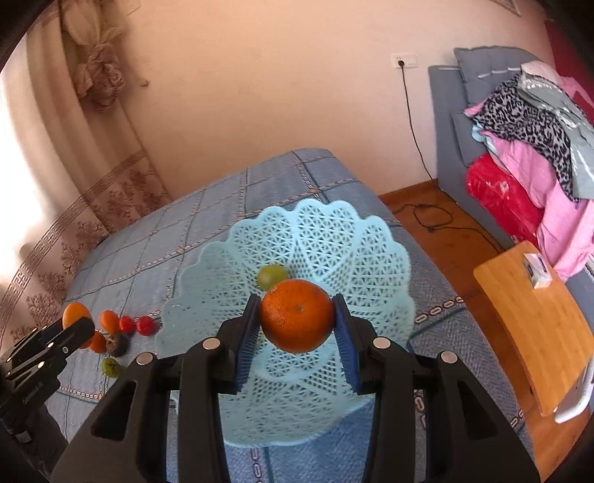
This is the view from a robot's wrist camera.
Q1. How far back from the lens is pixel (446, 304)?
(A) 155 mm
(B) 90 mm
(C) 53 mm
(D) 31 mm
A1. A

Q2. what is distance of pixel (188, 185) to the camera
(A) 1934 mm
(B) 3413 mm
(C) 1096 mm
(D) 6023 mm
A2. C

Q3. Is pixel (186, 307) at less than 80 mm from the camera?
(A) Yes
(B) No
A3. B

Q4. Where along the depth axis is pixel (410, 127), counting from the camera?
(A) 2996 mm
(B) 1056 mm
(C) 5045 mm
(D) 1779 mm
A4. B

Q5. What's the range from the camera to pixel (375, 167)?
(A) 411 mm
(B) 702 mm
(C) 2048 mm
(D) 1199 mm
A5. D

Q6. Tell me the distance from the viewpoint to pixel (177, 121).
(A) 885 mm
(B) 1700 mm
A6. A

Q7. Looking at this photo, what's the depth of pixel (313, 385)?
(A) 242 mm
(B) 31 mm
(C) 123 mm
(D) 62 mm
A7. C

